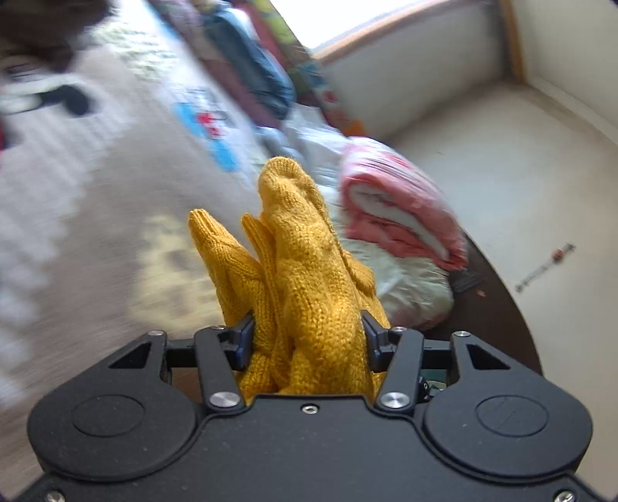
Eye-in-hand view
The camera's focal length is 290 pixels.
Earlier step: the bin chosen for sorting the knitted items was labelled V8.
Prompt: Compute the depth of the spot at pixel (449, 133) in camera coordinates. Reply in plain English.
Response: From the lens, the spot at pixel (449, 133) is about 1.72 m away.

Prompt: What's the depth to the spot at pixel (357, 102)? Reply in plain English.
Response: The camera's distance to the spot at pixel (357, 102) comes out to 1.68 m.

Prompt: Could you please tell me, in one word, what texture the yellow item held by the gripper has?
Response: Knitted

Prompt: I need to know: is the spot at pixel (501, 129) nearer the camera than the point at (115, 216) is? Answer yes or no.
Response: No

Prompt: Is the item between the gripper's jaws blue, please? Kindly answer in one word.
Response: No

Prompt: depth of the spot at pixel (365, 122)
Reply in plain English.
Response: From where the picture was taken, the spot at pixel (365, 122) is about 1.81 m away.

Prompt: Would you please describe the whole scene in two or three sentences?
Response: A black gripper is holding a mustard-yellow knitted item in a room seen at a tilt. Behind it are a folded pink bundle, some pale plastic wrapping and a pile of colourful fabrics near a bright window. A greyish, blurry surface lies to the left, and a bare pale floor is visible to the right.

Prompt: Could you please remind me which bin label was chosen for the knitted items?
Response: The bin chosen for the knitted items was labelled V8.

